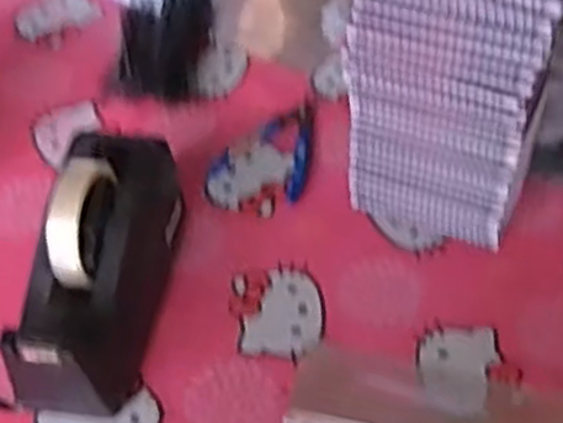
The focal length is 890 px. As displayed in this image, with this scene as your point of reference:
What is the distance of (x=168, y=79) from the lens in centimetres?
84.5

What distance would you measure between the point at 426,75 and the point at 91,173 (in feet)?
0.819

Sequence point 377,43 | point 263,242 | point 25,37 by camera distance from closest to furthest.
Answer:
point 377,43 → point 263,242 → point 25,37

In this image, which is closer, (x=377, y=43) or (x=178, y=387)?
(x=377, y=43)

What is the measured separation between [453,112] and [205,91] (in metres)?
0.307

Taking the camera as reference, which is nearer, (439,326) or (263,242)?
(439,326)

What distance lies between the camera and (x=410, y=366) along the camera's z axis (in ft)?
2.188

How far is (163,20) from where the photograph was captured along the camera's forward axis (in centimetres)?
91.9

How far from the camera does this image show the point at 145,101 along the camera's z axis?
0.853 metres

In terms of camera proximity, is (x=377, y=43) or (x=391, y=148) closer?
(x=377, y=43)

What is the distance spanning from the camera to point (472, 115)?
619 millimetres

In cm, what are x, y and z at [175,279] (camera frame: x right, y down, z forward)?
(-8.5, 5.5, 73.2)

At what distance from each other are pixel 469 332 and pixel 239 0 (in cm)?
58.1

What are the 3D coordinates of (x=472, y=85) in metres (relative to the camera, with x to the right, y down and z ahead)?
(0.130, -0.086, 0.599)

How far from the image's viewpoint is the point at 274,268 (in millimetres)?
732

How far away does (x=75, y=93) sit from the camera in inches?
34.42

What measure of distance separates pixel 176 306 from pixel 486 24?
33.0 cm

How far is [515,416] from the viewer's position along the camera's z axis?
2.091 feet

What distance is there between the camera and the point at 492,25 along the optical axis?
0.554 metres

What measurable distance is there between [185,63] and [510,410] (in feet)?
1.482

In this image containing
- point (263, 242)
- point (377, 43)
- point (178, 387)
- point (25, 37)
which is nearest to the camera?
point (377, 43)

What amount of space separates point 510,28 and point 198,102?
1.236ft

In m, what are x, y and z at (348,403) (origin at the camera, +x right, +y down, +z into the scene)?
(0.050, 0.144, 0.659)
